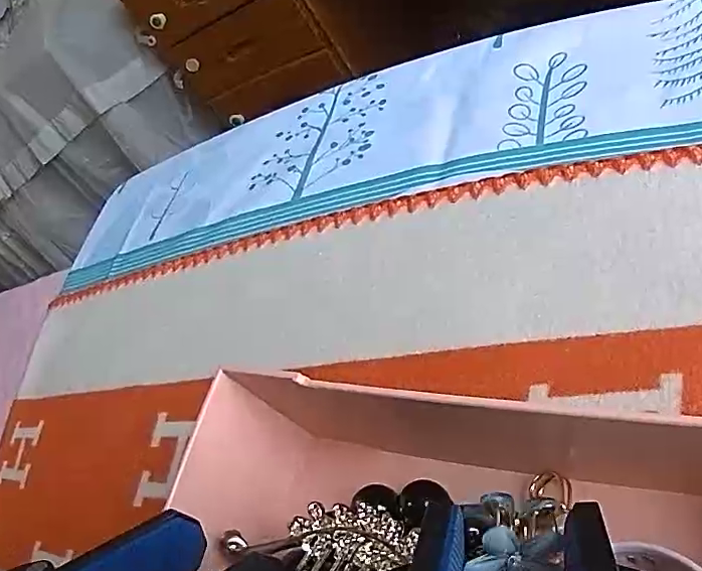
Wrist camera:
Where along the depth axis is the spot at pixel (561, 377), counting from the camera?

0.171 meters.

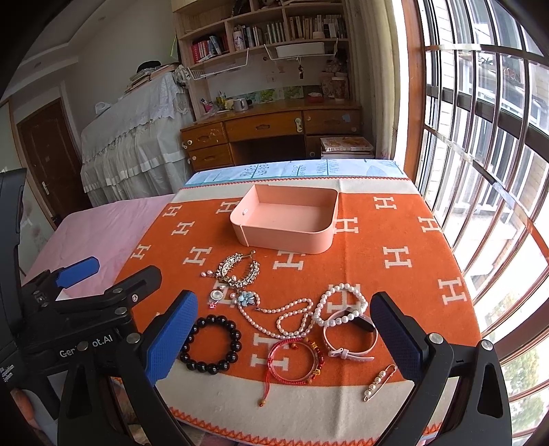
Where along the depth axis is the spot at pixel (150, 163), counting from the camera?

1.295 meters.

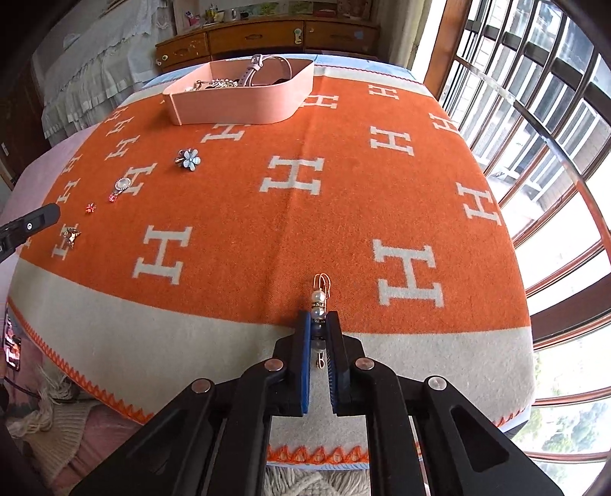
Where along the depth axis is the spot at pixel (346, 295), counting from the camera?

0.138 meters.

